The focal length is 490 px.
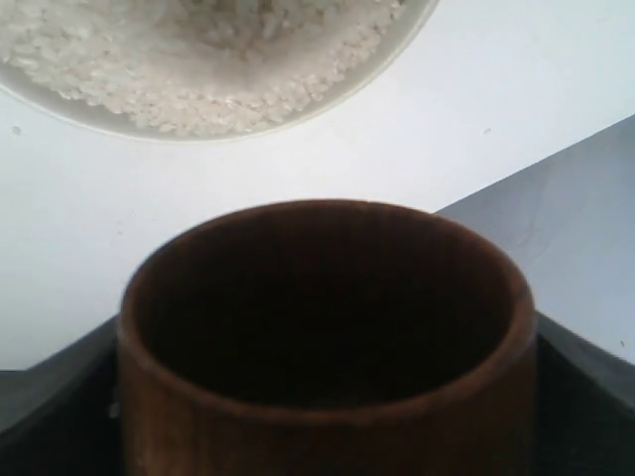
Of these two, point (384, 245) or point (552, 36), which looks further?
point (552, 36)

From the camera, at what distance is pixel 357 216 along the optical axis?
0.12 metres

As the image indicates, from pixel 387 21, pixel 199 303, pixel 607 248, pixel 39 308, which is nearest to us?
pixel 199 303

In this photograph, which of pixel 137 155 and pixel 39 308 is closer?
pixel 137 155

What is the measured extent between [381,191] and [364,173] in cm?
3.8

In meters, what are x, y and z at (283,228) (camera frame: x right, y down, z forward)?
(-0.008, 0.003, 0.120)

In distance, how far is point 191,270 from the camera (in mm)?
111

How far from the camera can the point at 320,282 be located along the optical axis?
124 mm

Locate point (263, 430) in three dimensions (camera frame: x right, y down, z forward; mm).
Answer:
(-7, 27, 62)

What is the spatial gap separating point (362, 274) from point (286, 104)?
73 millimetres

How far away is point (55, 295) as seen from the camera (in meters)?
0.40

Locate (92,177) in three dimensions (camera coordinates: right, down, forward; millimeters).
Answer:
(-122, -22, 268)

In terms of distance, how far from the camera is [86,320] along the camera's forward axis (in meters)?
0.47

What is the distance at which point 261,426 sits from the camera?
0.203 ft

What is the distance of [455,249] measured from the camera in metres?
0.11

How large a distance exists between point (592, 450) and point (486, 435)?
0.02 metres

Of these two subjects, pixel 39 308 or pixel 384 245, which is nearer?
pixel 384 245

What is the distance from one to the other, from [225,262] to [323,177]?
0.22 m

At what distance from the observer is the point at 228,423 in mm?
63

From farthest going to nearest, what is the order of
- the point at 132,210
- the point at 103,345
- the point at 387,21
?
the point at 132,210
the point at 387,21
the point at 103,345

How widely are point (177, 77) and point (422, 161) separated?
0.22 metres

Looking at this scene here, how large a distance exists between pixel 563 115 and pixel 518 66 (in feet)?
0.27

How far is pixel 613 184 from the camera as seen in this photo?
545 millimetres
